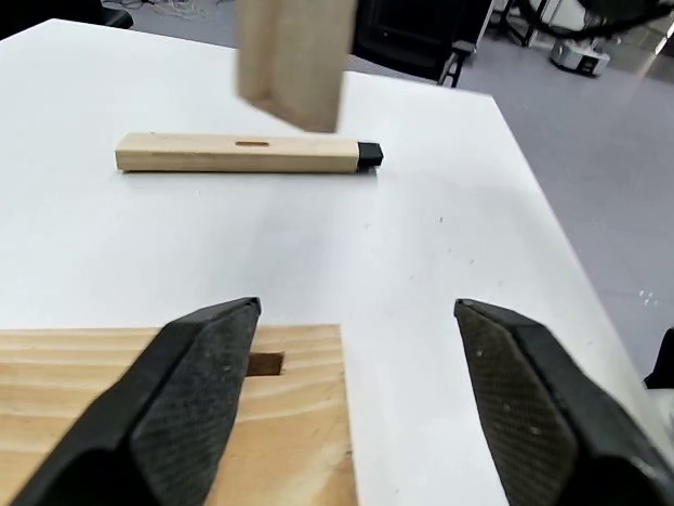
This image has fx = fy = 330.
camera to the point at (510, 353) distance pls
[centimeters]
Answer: 6.5 centimetres
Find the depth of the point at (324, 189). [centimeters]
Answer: 32.4 centimetres
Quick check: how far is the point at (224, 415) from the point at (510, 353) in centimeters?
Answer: 6.4 centimetres
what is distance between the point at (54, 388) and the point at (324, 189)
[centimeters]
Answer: 24.3 centimetres
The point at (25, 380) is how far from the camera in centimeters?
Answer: 15.4 centimetres
